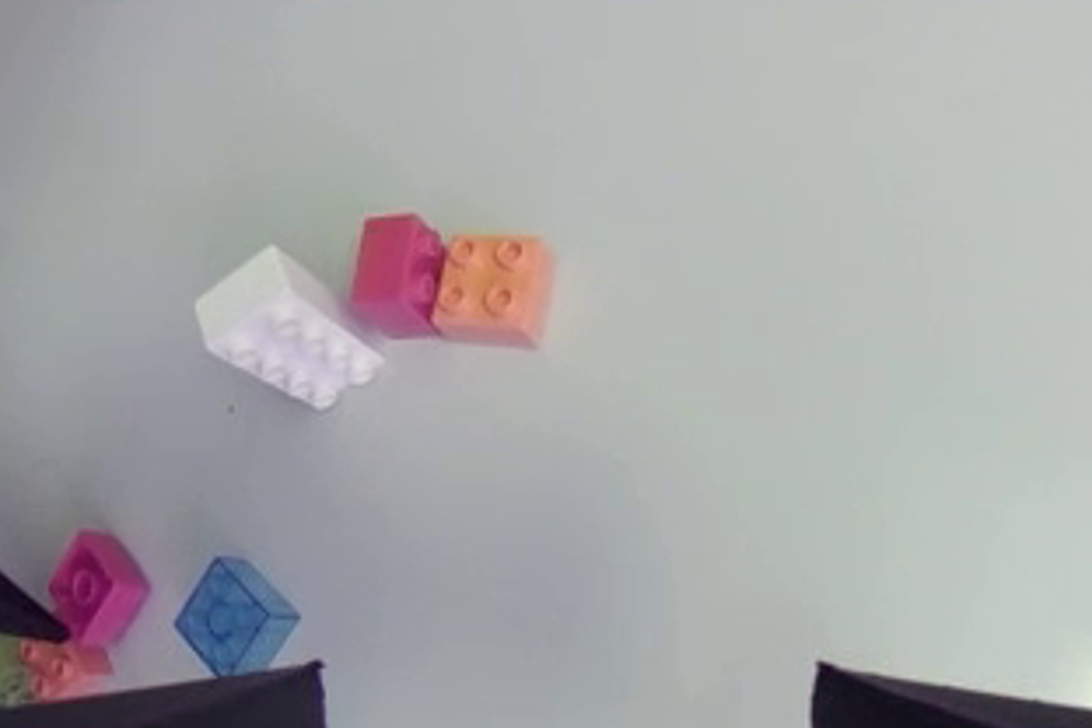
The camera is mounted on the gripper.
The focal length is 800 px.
Is the orange square brick near <495, 281> small enough across to fit a 2 cm opening? Answer yes or no.
Answer:
No.
How far is the pink brick near <99, 589> located from the orange square brick near <495, 281>? Measure in cm. Reply in plain English.
Answer:
The pink brick near <99, 589> and the orange square brick near <495, 281> are 18.3 cm apart.
